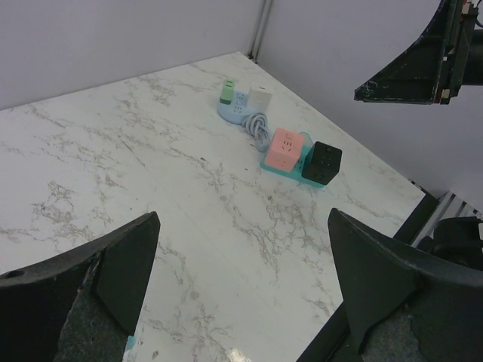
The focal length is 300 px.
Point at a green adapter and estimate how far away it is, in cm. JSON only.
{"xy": [228, 90], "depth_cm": 70.5}
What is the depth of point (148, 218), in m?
0.136
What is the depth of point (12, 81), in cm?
57.1
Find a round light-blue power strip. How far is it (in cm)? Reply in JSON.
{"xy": [234, 111], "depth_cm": 71.2}
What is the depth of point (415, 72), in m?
0.299
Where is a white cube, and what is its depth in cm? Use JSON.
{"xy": [260, 98], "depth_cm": 70.5}
